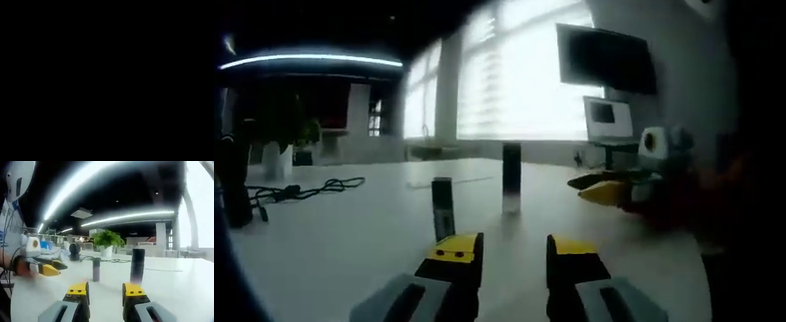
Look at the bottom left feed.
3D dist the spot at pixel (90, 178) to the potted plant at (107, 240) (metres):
2.01
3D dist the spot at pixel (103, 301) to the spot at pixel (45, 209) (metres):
4.56
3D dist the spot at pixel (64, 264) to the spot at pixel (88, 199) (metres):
3.14
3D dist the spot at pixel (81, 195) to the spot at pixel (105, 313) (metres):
3.19
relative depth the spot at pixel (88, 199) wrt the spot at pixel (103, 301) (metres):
2.66
